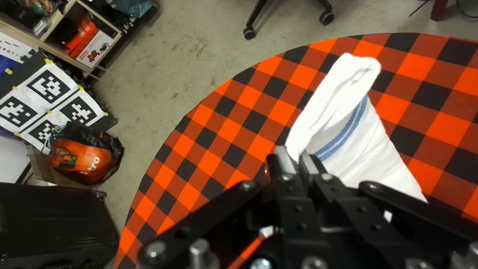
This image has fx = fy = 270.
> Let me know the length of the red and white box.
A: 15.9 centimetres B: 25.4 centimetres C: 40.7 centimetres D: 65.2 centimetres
B
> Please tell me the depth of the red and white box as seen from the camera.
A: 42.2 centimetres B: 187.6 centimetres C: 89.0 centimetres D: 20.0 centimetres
B
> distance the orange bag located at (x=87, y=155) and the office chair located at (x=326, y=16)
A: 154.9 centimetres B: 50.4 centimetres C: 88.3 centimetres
A
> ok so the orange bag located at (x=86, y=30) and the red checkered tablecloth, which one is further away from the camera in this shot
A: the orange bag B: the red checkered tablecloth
A
